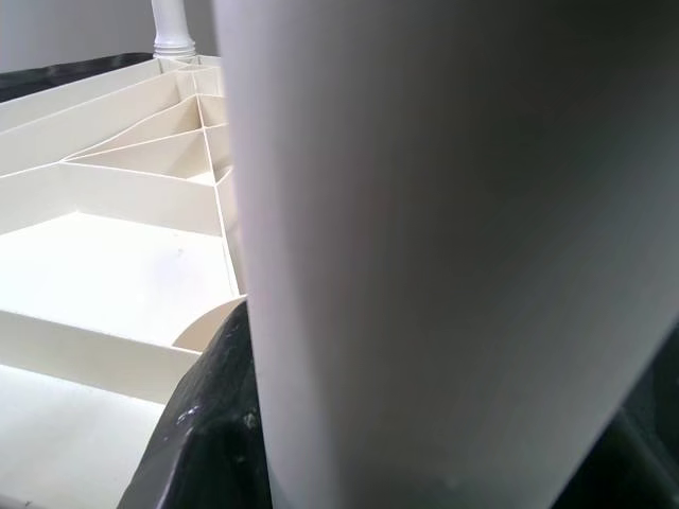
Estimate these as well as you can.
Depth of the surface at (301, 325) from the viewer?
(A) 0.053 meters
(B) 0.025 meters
A
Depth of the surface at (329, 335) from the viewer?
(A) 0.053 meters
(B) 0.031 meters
A
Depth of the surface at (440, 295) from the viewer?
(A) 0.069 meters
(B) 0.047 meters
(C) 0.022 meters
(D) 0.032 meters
B
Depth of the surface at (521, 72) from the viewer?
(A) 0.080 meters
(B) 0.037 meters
B
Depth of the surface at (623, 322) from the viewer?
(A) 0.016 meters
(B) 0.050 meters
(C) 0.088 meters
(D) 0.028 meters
B
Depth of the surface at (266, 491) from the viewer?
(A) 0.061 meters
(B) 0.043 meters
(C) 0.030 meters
A
